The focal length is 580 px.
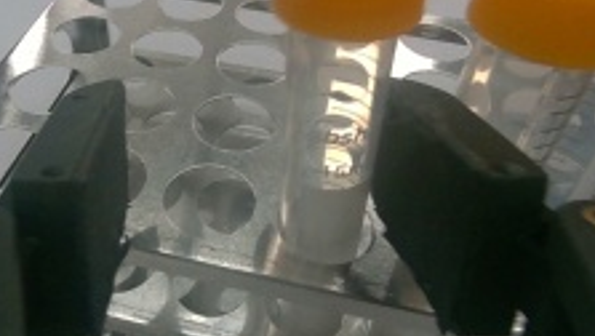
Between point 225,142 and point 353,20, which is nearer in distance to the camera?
point 353,20

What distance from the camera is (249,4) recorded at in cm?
17.0

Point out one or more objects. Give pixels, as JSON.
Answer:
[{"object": "metal rack", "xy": [46, 92]}]

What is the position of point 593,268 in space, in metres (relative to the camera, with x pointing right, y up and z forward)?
(0.031, -0.010, 0.067)

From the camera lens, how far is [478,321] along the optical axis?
0.268 ft

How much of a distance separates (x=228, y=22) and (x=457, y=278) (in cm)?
10.6

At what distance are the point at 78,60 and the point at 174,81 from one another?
0.086 feet

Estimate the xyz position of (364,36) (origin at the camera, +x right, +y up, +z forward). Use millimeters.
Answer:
(8, 17, 76)

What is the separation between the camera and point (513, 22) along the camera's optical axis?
0.077 metres

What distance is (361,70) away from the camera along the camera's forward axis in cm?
8.0

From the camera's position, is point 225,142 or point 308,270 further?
point 225,142

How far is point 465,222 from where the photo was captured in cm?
7.7

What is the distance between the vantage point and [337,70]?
80 mm

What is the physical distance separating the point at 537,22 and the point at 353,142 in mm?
27

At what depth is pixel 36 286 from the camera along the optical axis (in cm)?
7.4

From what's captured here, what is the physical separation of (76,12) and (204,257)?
0.297ft

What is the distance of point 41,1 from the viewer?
0.283 metres

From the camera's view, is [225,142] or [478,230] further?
[225,142]
